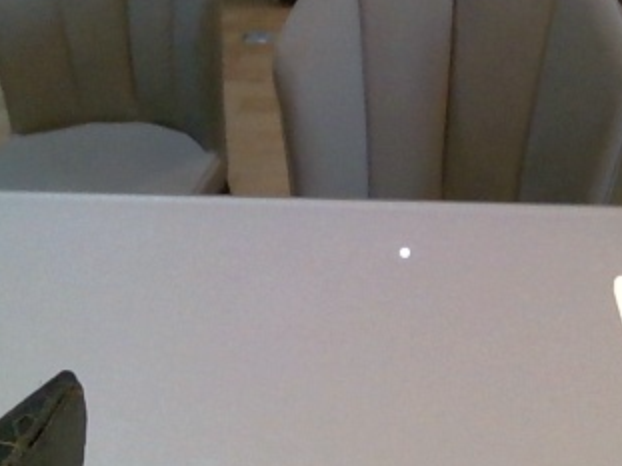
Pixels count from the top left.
Which object has the greater depth, point <203, 65> or point <441, 13>?
point <203, 65>
how far between point <441, 13> and point <51, 447>
Answer in centimeters.
100.6 cm
How much is the distance from point <607, 19> to point <203, 65>? Answer in centimeters.
73.0 cm
If I'm looking through this camera, how far away is point <389, 57>? Answer in centimeters.
104.6 cm
Checking: how far is point <391, 5> from my camera right now? Answer in centimeters.
102.1 cm
